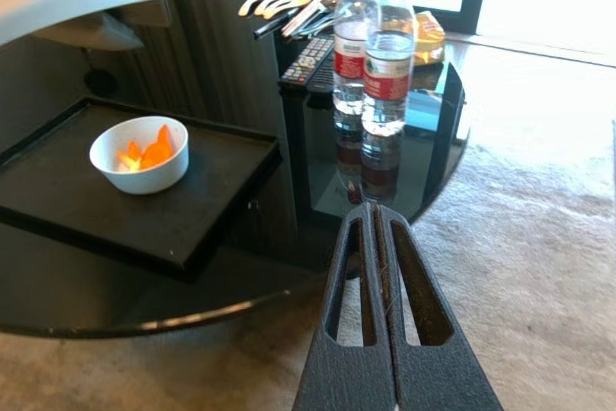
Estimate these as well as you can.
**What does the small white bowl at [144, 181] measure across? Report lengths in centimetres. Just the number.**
12.5

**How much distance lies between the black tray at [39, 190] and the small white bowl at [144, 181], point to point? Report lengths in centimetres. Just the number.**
16.2

